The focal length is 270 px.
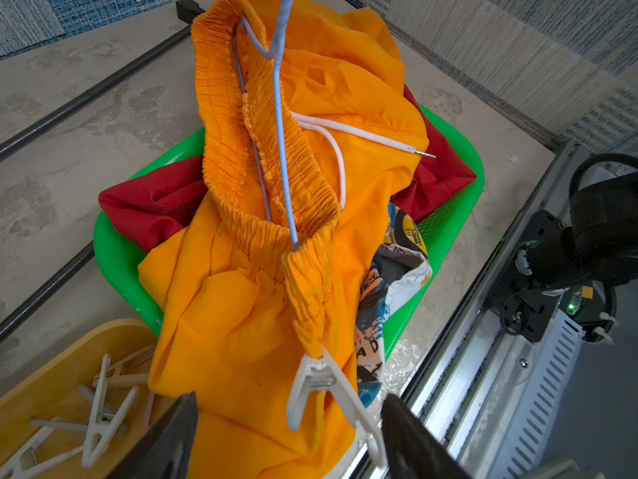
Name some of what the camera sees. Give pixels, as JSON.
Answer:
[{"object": "blue wire hanger", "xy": [279, 136]}]

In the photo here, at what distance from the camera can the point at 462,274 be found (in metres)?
0.371

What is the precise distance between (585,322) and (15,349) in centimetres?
63.4

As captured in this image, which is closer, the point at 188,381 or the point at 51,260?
the point at 188,381

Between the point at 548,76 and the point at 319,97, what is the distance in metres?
0.497

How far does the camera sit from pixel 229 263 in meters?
0.196

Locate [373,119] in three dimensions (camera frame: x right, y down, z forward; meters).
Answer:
(0.046, -0.099, 0.238)

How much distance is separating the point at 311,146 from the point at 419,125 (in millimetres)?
103

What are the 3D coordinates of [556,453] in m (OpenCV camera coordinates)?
(0.242, 0.205, 0.308)

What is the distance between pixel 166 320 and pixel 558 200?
0.552 meters

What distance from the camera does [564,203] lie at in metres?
0.446

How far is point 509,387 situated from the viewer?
321mm

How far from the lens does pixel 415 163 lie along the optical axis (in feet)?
0.818

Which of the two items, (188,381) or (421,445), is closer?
(421,445)

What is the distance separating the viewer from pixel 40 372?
0.188m

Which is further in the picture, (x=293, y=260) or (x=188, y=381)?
(x=188, y=381)

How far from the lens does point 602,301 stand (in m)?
0.371

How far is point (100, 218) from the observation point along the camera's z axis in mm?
205
